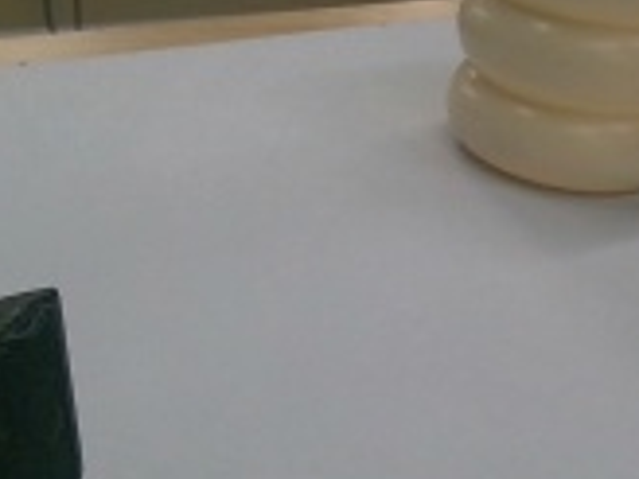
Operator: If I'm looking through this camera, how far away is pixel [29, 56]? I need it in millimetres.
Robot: 473 millimetres
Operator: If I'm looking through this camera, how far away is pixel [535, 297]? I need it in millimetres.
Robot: 266 millimetres
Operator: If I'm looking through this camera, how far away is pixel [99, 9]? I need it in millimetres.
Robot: 1581 millimetres
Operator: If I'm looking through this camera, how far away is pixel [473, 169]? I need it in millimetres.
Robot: 343 millimetres
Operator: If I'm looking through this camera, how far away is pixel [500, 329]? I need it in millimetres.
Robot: 251 millimetres
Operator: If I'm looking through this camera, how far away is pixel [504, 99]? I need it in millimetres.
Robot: 323 millimetres
